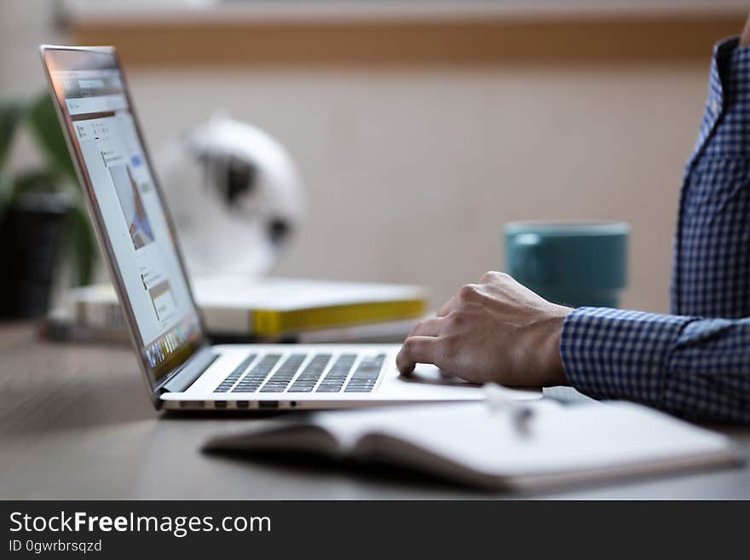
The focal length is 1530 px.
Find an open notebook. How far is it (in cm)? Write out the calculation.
Pixel: (499, 442)
Endpoints: (213, 438), (737, 455)
Size in pixels = sqrt((737 - 213)^2 + (455 - 438)^2) = 524 px
Physical size ≈ 25.8 cm
Depth = focal length * physical size / size in pixels = 1530 * 25.8 / 524 = 75.3 cm
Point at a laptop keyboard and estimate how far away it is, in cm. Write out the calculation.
Pixel: (306, 377)
Endpoints: (219, 383), (381, 370)
Size in pixels = sqrt((381 - 219)^2 + (383 - 370)^2) = 163 px
Physical size ≈ 10.2 cm
Depth = focal length * physical size / size in pixels = 1530 * 10.2 / 163 = 95.7 cm
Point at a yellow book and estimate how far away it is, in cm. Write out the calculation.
Pixel: (334, 316)
Endpoints: (252, 326), (426, 306)
Size in pixels = sqrt((426 - 252)^2 + (326 - 306)^2) = 175 px
Physical size ≈ 14.3 cm
Depth = focal length * physical size / size in pixels = 1530 * 14.3 / 175 = 125.0 cm
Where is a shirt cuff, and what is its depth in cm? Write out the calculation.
Pixel: (620, 353)
Endpoints: (560, 351), (669, 353)
Size in pixels = sqrt((669 - 560)^2 + (353 - 351)^2) = 109 px
Physical size ≈ 6.2 cm
Depth = focal length * physical size / size in pixels = 1530 * 6.2 / 109 = 87.0 cm
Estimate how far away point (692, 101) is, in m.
1.849
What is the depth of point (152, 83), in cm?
191.1
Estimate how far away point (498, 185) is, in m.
1.903
